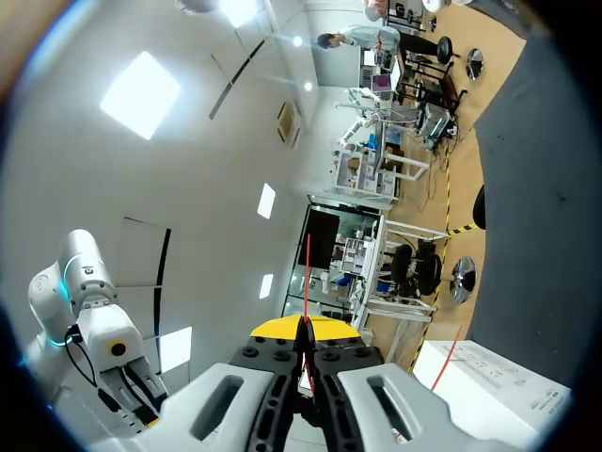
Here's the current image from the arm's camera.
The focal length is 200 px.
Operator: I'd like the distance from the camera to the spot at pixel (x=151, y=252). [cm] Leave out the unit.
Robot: 142.5
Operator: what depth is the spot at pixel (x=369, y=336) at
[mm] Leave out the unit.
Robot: 3264
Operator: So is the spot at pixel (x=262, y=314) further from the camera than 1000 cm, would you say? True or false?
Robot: False
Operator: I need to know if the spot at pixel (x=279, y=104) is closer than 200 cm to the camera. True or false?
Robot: False
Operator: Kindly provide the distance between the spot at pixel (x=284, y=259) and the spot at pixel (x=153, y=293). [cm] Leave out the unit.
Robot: 397.5
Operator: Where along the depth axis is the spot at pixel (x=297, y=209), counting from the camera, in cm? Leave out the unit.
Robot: 545.1
